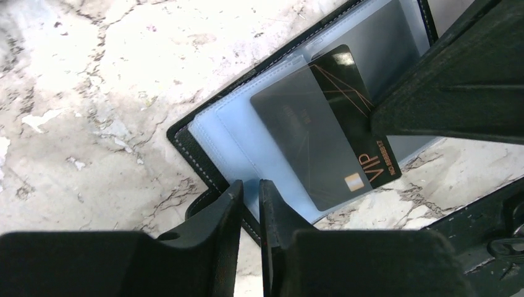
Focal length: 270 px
hand lateral shift for the card holder near [180, 137] (inches; count right as positive):
-1.5
the card holder near [180, 137] depth along approach from fingertips (inches):
0.6
